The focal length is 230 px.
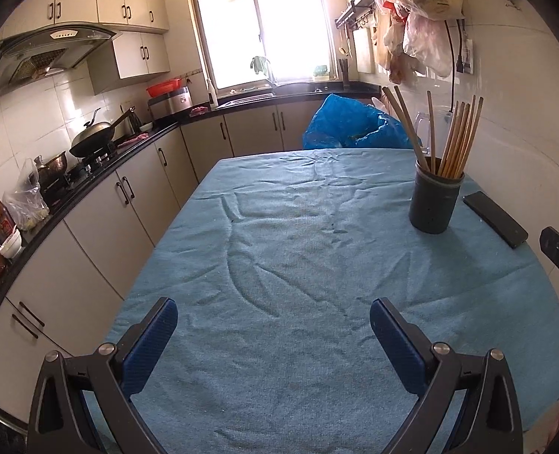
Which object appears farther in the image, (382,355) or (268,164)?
(268,164)

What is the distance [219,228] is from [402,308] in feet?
1.012

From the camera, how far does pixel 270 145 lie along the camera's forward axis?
5.061ft

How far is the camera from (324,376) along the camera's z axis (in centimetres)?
17.8

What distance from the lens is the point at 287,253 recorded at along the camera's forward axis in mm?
318

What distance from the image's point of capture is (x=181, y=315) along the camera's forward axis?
0.823ft

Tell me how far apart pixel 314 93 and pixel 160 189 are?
3.888 ft

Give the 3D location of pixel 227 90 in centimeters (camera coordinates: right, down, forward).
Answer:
(-48.7, -130.5, 185.6)

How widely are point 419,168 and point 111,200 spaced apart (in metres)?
1.139

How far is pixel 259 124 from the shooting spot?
1.449 metres

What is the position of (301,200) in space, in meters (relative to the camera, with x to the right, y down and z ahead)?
(0.041, -0.050, 0.422)

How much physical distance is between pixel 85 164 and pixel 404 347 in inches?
54.91

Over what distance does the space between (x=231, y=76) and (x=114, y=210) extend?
1.654 metres

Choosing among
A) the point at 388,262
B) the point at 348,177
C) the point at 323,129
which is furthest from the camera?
the point at 323,129

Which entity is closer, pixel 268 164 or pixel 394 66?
pixel 268 164

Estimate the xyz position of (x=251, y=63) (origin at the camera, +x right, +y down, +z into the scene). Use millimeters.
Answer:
(-213, -1296, 1450)

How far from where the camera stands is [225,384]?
0.588ft

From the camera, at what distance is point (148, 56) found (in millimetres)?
1243

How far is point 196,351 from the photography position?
0.689 ft

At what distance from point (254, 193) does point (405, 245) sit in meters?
0.305

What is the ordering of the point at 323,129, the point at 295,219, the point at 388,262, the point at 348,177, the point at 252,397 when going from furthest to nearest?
1. the point at 323,129
2. the point at 348,177
3. the point at 295,219
4. the point at 388,262
5. the point at 252,397

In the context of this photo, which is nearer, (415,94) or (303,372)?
(303,372)

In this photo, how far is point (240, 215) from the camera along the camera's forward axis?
40.8cm
